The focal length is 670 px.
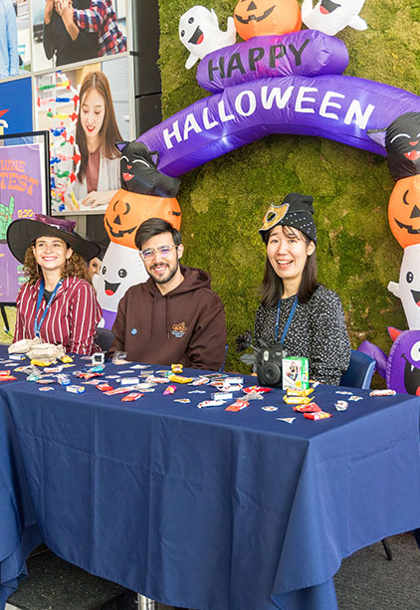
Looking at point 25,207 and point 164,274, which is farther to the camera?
point 25,207

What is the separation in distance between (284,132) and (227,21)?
0.96m

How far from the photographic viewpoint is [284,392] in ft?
6.72

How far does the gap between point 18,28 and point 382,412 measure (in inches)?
200

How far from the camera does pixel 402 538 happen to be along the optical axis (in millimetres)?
2946

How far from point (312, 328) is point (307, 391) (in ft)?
1.93

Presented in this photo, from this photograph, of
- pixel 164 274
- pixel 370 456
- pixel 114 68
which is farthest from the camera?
pixel 114 68

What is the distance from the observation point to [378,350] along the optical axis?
3477mm

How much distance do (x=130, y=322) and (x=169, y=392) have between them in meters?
1.06

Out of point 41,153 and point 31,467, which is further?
point 41,153

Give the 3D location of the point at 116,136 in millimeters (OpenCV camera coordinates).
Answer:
(-694, -1255, 5024)

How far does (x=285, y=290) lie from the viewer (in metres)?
2.66

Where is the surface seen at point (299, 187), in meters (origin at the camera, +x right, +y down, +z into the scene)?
(0.54, -0.71, 4.06)

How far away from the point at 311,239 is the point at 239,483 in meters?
1.25

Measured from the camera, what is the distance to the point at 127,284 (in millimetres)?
4190

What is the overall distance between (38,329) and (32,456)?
120 cm

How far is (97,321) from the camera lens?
130 inches

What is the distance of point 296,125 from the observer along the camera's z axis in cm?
356

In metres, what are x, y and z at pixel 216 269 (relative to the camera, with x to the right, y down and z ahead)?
(0.04, -0.24, 4.47)

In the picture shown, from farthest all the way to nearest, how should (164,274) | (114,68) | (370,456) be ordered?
(114,68) → (164,274) → (370,456)

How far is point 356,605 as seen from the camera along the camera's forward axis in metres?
2.31

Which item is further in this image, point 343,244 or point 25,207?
point 25,207

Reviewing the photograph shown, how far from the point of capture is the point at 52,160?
18.0ft
